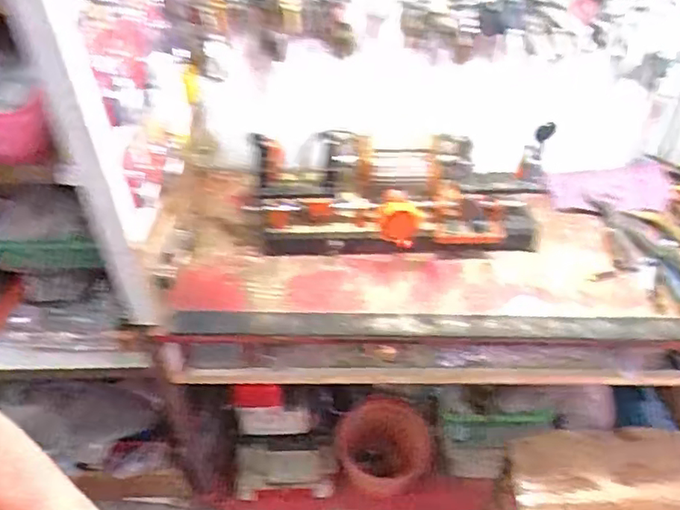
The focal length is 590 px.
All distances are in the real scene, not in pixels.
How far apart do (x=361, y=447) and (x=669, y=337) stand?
690mm

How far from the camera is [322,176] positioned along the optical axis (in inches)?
38.53

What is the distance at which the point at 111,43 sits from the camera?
2.320ft

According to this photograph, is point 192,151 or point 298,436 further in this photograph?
point 298,436

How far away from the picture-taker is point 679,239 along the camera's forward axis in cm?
104.4

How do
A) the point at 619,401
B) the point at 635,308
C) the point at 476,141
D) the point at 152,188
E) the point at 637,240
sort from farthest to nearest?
the point at 619,401 > the point at 476,141 > the point at 637,240 > the point at 635,308 > the point at 152,188

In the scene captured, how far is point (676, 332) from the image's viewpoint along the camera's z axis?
0.885 metres

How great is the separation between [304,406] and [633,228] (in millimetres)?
707

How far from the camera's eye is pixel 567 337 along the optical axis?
34.98 inches

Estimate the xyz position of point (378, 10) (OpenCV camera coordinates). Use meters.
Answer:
(0.069, -0.427, 1.033)

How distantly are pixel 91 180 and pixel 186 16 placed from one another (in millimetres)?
358

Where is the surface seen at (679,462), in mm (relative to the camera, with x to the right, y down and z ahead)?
(604, 370, 1005)

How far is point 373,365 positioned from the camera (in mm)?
1015

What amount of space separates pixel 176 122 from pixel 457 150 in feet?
1.467

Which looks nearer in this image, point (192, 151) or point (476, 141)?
point (192, 151)

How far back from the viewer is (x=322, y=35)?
38.68 inches

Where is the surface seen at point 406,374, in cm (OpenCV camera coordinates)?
(11.3, 20.1, 98.4)

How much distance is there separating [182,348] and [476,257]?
510 millimetres

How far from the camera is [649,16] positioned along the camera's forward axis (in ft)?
2.995

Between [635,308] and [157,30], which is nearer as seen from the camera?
[157,30]

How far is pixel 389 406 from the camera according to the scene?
129.6 centimetres

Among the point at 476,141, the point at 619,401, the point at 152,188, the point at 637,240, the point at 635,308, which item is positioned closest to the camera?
the point at 152,188

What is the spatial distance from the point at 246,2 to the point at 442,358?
66.6 centimetres
